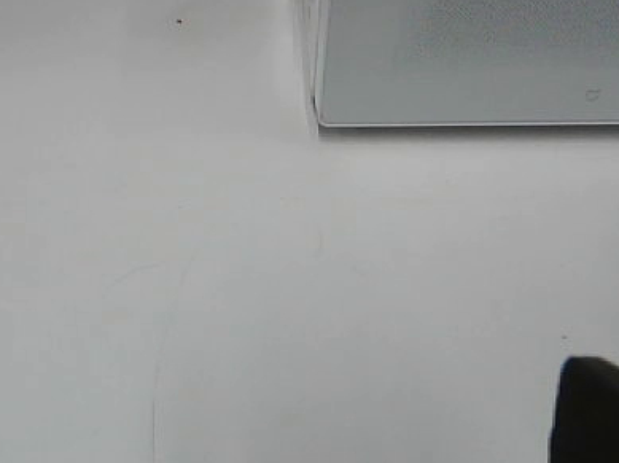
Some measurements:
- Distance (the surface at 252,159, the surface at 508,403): 23 cm
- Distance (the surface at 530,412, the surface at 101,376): 22 cm
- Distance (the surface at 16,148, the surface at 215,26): 20 cm
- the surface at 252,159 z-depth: 53 cm
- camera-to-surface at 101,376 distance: 41 cm
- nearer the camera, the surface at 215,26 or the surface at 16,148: The surface at 16,148
